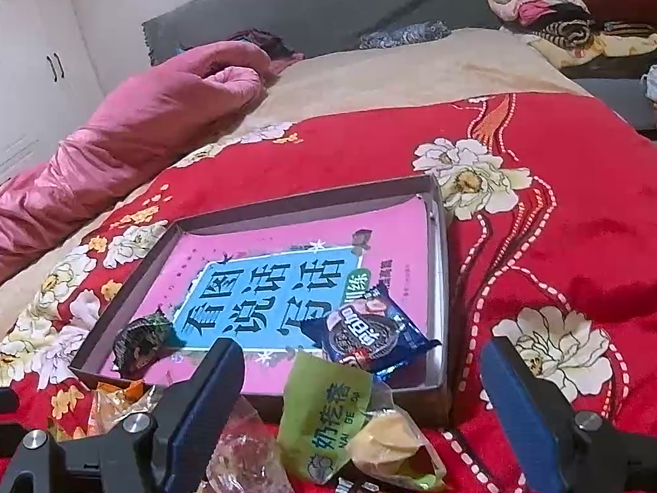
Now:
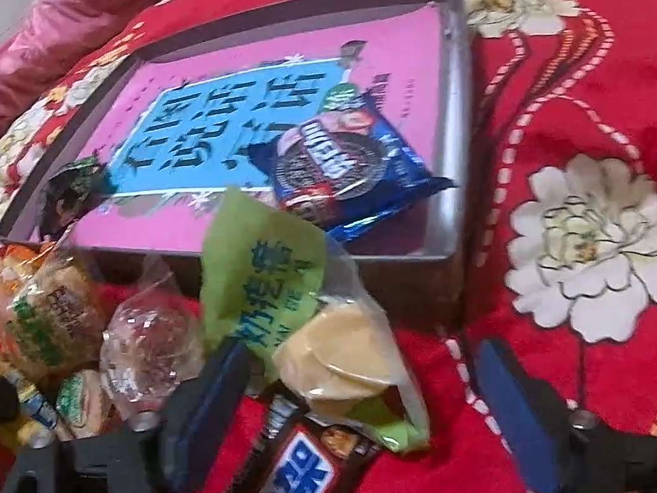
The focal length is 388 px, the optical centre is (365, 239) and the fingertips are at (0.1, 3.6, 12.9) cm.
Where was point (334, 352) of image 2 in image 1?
[385, 437]
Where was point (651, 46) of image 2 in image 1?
[584, 205]
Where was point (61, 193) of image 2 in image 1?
[137, 342]
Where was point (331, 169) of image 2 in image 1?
[365, 339]
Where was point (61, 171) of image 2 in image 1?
[138, 326]
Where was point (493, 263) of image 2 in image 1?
[470, 387]
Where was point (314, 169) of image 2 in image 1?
[354, 339]
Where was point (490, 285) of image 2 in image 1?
[470, 400]
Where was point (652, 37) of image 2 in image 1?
[587, 196]
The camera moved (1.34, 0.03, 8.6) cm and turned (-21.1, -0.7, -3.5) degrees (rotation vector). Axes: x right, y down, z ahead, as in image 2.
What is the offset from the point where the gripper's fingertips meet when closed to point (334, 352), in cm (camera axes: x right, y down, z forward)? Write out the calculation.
Match in image 1: (385, 437)
Lens distortion: too large to triangulate
Depth by eye ≈ 9.4 cm
Right of the camera = (x − centre x) × depth ÷ focal length = (334 − 365) × 9.4 ÷ 388 = -0.8 cm
Down from the camera = (y − centre y) × depth ÷ focal length = (352 − 239) × 9.4 ÷ 388 = 2.7 cm
Offset = (right, down, depth) − fingertips = (-0.8, 2.7, 9.4) − (0.1, 3.6, 12.9) = (-0.9, -0.9, -3.5) cm
Between the fingers? maybe
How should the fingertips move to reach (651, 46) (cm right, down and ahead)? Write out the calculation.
Match in image 1: (584, 205)
Lens distortion: too large to triangulate
Depth by eye ≈ 16.5 cm
Right of the camera ≈ 17.4 cm
Down from the camera ≈ -11.8 cm
Offset = (right, down, depth) − fingertips = (17.4, -11.8, 16.5) − (0.1, 3.6, 12.9) = (17.3, -15.4, 3.6) cm
Between the fingers? no
